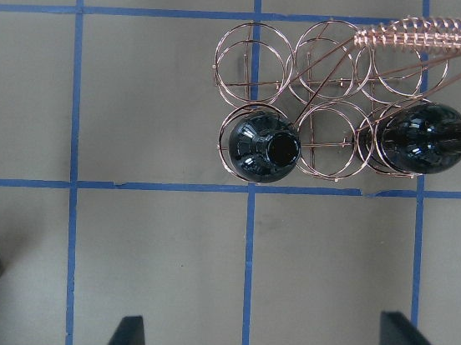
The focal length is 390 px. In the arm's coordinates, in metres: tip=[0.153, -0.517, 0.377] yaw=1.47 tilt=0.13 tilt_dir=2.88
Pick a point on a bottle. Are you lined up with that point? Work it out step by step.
Bottle: pixel (265, 147)
Where the gripper would land: (235, 230)
Gap right in the image ≈ 0.016 m
Gap up in the image ≈ 0.087 m
Image right, in the arm's axes = (cos(yaw), sin(yaw)) = (cos(1.47), sin(1.47)) = (0.101, 0.995)
Image up, in the arm's axes = (-sin(yaw), cos(yaw)) = (-0.995, 0.101)
Move = gap right × image right + gap up × image up = 0.016 × (0.101, 0.995) + 0.087 × (-0.995, 0.101) = (-0.085, 0.025) m
Target = tip + move = (0.153, -0.517) + (-0.085, 0.025) = (0.068, -0.492) m
Length of the move = √((-0.085)² + 0.025²) = 0.089 m
Lined up (within 0.02 m)? 0.089 ≥ 0.02, so no
